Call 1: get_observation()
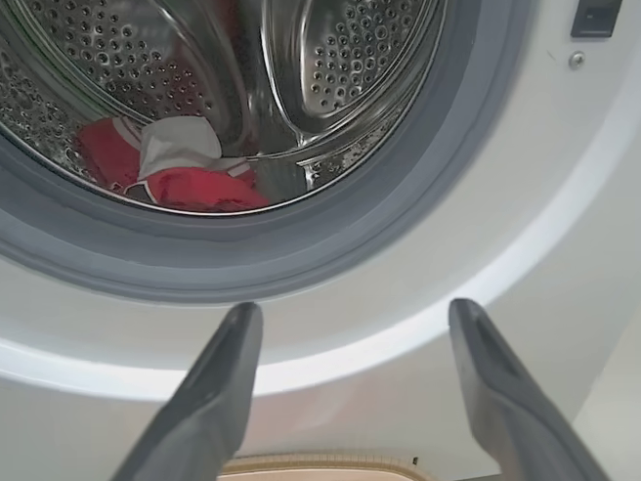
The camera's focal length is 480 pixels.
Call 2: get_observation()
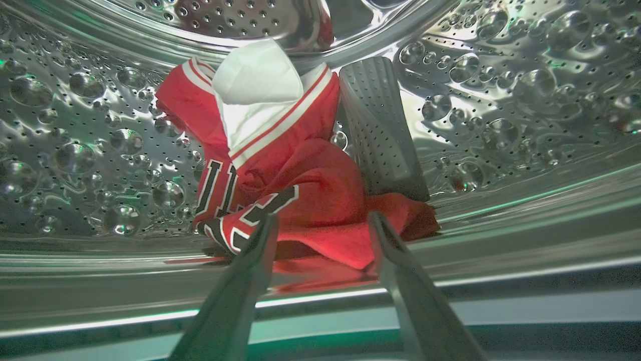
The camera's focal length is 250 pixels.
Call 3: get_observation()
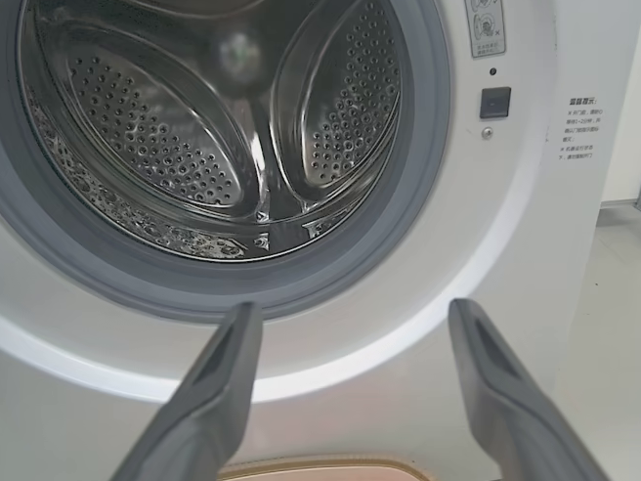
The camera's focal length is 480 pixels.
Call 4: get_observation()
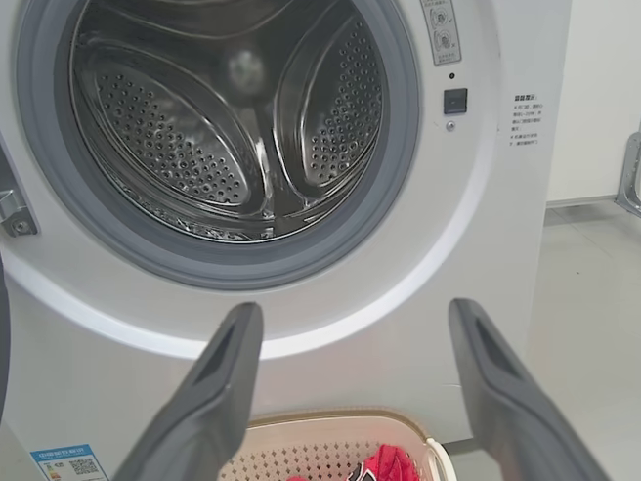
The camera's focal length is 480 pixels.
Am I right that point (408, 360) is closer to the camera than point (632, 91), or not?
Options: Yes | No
Yes
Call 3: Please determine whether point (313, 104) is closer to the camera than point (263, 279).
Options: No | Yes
No
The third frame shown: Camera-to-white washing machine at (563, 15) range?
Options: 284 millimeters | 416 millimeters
284 millimeters
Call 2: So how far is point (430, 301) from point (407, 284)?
8 millimeters
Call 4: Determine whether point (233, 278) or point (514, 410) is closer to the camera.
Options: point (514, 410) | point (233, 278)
point (514, 410)
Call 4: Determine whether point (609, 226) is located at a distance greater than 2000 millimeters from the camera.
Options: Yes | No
No
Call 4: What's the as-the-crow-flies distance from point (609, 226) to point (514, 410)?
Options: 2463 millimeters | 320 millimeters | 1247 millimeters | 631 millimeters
1247 millimeters
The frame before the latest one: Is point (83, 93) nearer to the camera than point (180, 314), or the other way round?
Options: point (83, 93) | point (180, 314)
point (180, 314)
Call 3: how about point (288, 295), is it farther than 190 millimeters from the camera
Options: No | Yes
Yes
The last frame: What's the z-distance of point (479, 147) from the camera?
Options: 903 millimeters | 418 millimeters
418 millimeters
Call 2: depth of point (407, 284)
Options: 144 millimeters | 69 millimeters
69 millimeters
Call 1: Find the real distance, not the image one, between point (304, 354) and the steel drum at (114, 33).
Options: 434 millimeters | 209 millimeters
434 millimeters
